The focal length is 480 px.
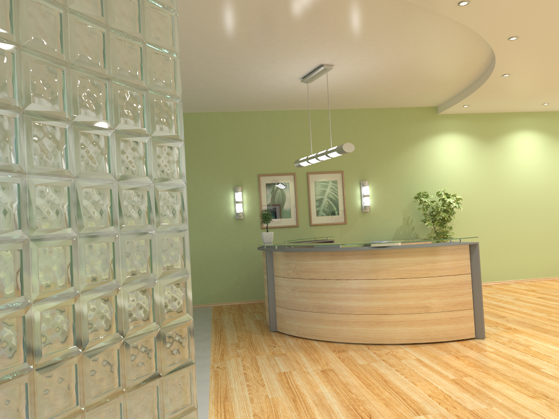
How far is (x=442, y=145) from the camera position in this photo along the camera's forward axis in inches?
368

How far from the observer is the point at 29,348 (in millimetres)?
1467

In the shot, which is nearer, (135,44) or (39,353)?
(39,353)

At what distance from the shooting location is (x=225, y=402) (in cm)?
387

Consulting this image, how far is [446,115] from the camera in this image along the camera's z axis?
9.39m

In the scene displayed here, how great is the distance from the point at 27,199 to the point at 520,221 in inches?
383

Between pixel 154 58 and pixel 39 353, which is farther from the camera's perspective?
pixel 154 58

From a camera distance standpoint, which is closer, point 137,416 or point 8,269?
point 8,269

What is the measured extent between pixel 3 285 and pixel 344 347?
175 inches

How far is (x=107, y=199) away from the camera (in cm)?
181

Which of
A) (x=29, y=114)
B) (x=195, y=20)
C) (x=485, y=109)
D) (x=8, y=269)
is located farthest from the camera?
(x=485, y=109)

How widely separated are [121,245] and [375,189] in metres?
7.70

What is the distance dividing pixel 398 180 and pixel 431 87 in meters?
1.94

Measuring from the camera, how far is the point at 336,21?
5.10 m

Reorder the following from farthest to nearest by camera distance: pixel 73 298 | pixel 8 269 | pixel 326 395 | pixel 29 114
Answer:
pixel 326 395
pixel 73 298
pixel 29 114
pixel 8 269

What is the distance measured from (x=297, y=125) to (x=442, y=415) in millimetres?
6409

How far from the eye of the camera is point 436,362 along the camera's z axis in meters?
4.61

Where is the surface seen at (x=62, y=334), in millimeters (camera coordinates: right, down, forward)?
(-713, 412, 1591)

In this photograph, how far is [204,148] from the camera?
874 cm

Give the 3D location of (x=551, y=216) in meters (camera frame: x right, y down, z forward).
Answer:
(5.40, 0.14, 9.61)

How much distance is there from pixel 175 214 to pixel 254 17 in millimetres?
3399

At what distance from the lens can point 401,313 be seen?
5310 millimetres

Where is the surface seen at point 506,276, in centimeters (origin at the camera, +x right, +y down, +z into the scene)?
(442, 130, 943)
